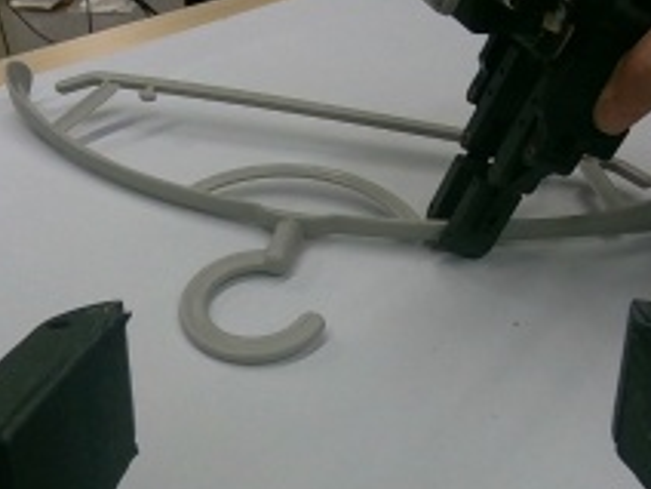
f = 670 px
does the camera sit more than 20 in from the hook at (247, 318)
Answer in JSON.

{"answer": false}

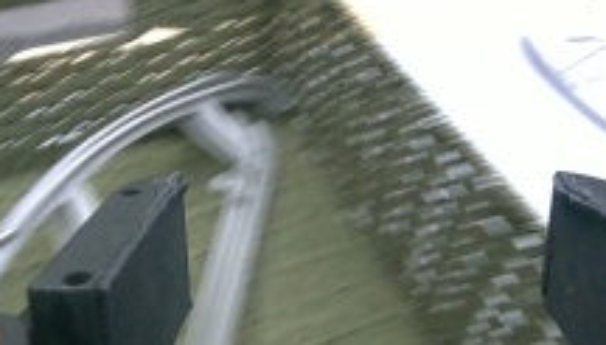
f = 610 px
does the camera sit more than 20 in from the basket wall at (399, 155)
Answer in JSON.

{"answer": false}

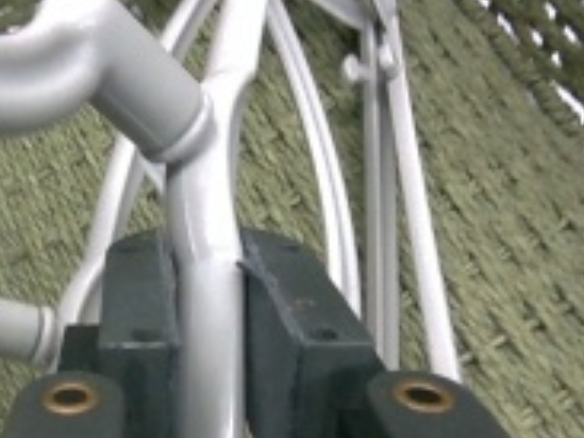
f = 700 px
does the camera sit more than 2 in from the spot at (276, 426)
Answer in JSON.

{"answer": true}

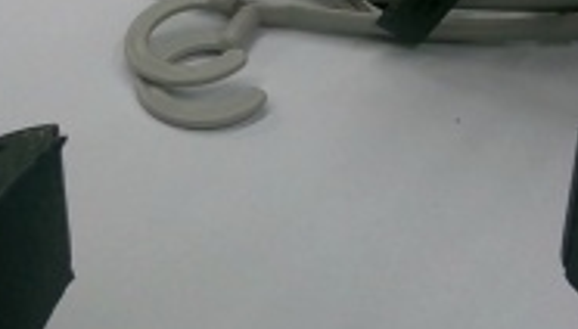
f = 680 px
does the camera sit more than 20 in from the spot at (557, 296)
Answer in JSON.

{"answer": false}

